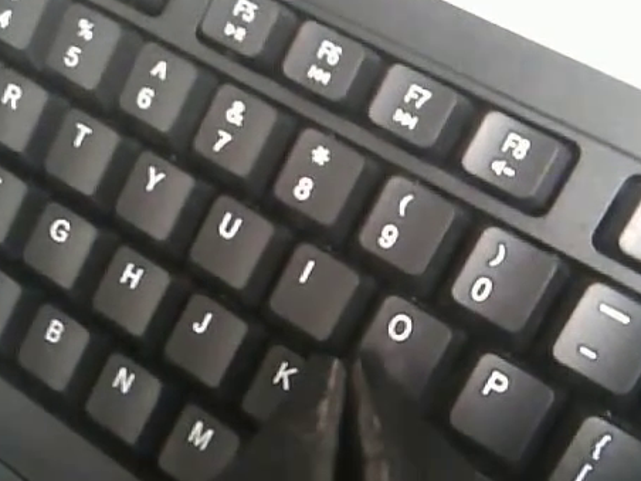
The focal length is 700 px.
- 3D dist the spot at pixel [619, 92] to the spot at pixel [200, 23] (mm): 80
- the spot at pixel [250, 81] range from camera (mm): 139
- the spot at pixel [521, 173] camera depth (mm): 119
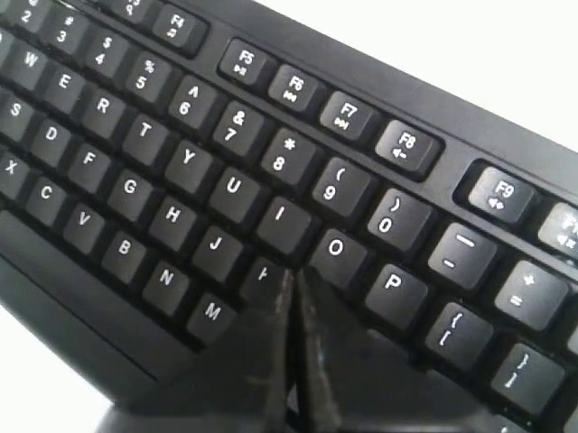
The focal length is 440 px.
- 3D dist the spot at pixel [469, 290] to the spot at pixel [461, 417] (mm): 75
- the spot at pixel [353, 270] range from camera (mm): 131
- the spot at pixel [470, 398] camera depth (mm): 122
